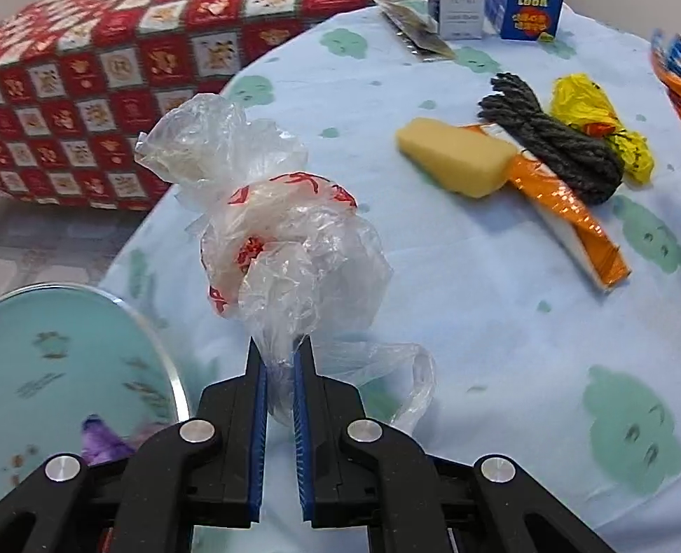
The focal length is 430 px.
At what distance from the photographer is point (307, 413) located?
0.283 ft

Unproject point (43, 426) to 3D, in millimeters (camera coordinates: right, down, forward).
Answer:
(-245, 135, 288)

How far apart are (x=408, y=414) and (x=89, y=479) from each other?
9.9cm

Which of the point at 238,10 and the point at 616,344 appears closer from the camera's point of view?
the point at 616,344

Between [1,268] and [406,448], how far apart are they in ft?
4.623

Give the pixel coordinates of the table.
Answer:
(523, 342)

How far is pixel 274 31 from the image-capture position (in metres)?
0.567

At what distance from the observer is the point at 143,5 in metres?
0.605

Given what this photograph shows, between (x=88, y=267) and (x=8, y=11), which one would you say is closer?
(x=88, y=267)

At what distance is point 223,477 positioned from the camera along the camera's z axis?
0.069m

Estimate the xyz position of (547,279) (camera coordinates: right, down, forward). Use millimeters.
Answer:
(112, 3, 214)

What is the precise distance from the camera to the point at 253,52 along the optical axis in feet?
1.970

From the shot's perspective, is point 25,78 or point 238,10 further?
point 25,78

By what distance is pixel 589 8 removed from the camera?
63.67 inches

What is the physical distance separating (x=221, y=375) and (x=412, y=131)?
0.189 metres

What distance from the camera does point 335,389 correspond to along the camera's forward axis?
9.4 cm

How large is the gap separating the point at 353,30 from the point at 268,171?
0.329 meters

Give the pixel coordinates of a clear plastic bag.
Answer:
(285, 237)

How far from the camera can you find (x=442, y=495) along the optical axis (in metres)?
0.069
